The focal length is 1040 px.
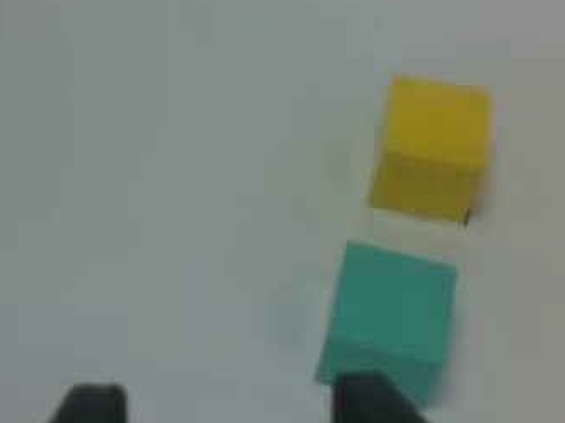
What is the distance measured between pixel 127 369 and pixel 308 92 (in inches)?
6.32

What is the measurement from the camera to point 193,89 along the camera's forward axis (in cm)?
46.7

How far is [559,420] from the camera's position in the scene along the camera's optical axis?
393 mm

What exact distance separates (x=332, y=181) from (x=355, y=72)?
0.066 m

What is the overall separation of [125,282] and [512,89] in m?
0.205

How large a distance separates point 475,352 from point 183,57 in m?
0.186

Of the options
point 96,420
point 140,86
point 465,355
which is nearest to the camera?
point 96,420

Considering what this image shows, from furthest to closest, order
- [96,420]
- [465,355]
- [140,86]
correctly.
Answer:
[140,86]
[465,355]
[96,420]

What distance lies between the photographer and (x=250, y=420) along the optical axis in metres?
0.377

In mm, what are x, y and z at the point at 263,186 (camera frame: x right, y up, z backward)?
(-8, 10, -439)

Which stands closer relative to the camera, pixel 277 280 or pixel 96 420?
pixel 96 420

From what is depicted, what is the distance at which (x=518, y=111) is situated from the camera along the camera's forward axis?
481 millimetres

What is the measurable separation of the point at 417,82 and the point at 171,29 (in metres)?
0.128

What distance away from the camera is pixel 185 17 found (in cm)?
49.3

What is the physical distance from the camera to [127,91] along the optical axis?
1.517ft

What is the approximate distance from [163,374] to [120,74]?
0.498ft

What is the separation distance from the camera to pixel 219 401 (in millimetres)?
380

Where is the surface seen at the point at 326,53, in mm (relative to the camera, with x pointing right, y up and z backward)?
(21, 74, -490)

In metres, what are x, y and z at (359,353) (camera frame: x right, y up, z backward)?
(0.026, -0.049, -0.367)

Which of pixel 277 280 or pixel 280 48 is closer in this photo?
pixel 277 280

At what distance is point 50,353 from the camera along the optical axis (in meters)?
0.382

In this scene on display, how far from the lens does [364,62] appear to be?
48.9 centimetres

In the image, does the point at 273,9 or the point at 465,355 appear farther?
the point at 273,9
